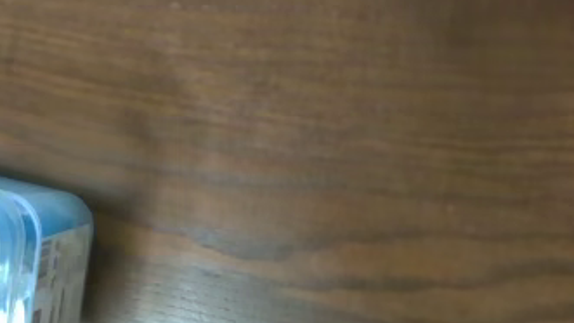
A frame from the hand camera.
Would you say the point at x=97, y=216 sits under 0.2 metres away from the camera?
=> no
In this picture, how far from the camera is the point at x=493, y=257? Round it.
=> 0.28 metres
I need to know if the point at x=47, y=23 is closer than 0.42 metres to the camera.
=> yes
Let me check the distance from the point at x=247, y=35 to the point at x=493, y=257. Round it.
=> 0.16 metres
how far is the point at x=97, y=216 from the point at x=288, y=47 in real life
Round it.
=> 0.14 metres
